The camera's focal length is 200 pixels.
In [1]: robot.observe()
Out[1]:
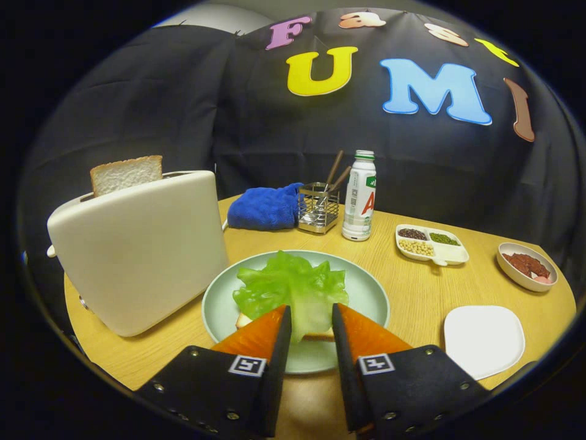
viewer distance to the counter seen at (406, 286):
24.3 centimeters
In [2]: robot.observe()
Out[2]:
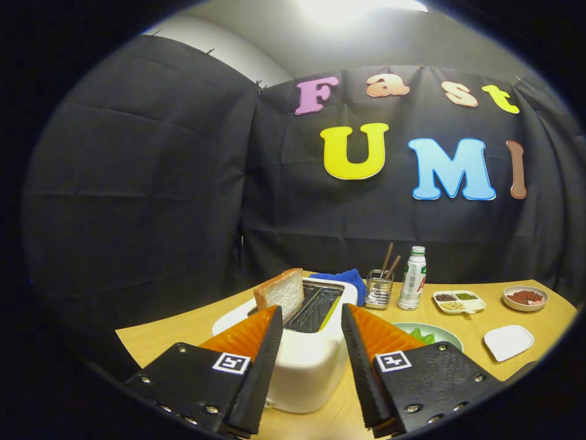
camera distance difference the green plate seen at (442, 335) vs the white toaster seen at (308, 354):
12.9 centimeters
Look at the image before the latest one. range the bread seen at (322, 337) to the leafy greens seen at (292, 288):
6.2 centimeters
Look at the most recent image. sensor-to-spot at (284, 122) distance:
100.6 centimeters
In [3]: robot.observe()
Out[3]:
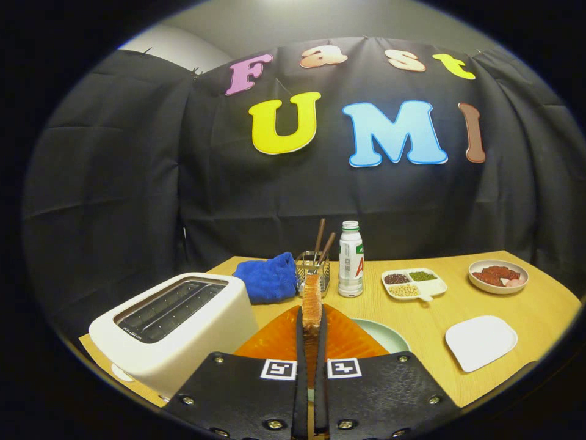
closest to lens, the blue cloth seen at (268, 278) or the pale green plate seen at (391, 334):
the pale green plate
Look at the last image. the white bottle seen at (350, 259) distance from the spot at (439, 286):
26.0 centimeters
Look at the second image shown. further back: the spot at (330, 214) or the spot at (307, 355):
the spot at (330, 214)
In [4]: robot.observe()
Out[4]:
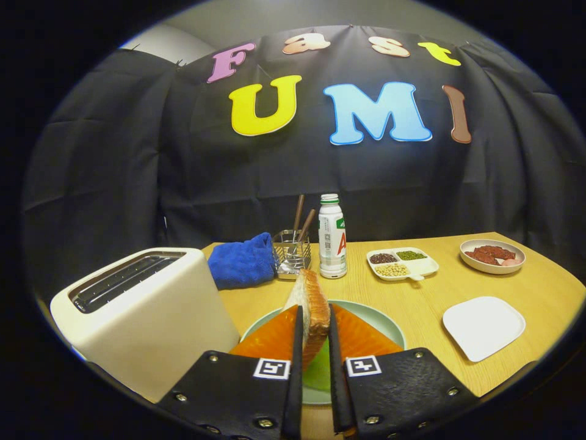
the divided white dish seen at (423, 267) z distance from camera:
38.2 centimeters
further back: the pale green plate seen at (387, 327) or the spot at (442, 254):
the spot at (442, 254)
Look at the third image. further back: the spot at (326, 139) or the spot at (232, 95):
the spot at (232, 95)
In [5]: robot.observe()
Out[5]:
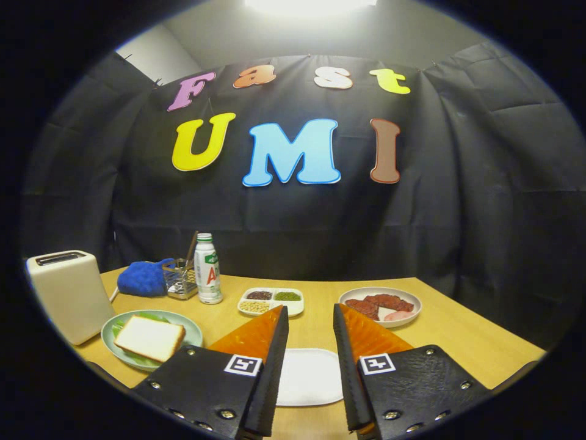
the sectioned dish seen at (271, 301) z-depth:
47.0 centimeters
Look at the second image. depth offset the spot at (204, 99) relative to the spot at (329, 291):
51.1 centimeters
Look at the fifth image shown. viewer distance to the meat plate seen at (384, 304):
41.3 centimeters
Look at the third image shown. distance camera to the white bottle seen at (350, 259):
42.7 centimeters
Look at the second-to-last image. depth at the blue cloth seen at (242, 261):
42.7 centimeters
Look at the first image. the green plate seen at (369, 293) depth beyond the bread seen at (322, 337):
6.3 centimeters
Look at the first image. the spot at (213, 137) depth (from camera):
94.0 centimeters
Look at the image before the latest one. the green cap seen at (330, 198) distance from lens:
41.0 centimeters
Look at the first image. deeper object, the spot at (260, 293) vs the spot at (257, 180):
the spot at (257, 180)
